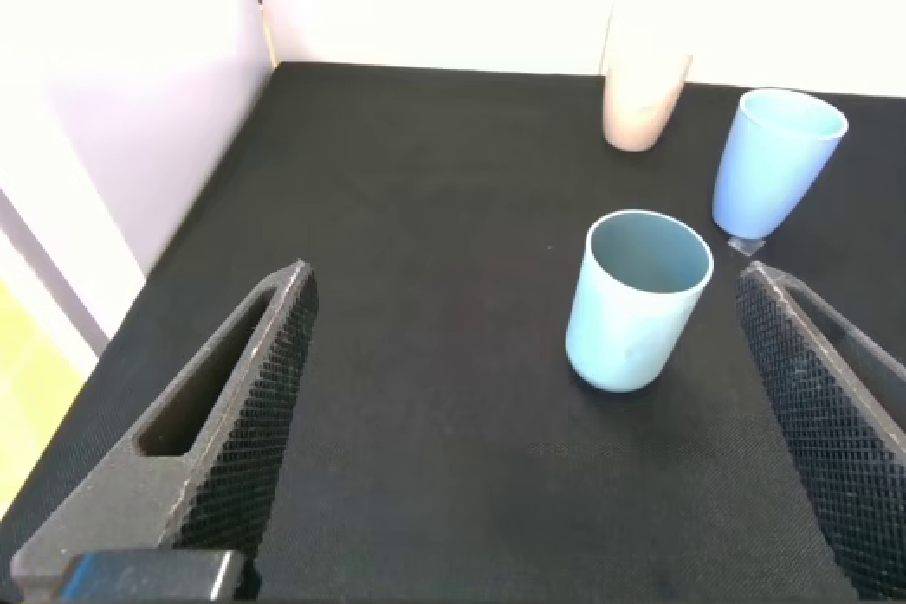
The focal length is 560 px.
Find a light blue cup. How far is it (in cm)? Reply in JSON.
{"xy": [759, 175], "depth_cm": 42.3}
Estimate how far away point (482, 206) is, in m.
0.504
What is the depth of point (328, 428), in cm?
33.7
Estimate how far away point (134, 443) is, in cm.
8.0
